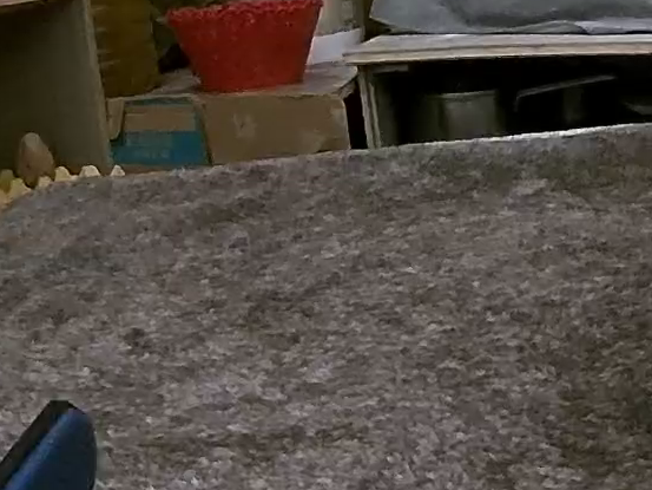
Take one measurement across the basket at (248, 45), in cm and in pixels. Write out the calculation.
Physical span ≈ 18.2 cm
Opposite edges: (185, 52), (312, 37)
Apparent span = sqrt((312 - 185)^2 + (52 - 37)^2) = 128 px
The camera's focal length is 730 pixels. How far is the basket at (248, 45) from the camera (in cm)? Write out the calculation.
Distance = focal length * physical span / apparent span = 730 * 18.2 / 128 = 103.8 cm
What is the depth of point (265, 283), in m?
0.42
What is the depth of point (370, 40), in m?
1.16
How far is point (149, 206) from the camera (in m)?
0.55
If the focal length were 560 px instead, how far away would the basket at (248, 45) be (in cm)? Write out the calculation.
Distance = focal length * physical span / apparent span = 560 * 18.2 / 128 = 79.6 cm
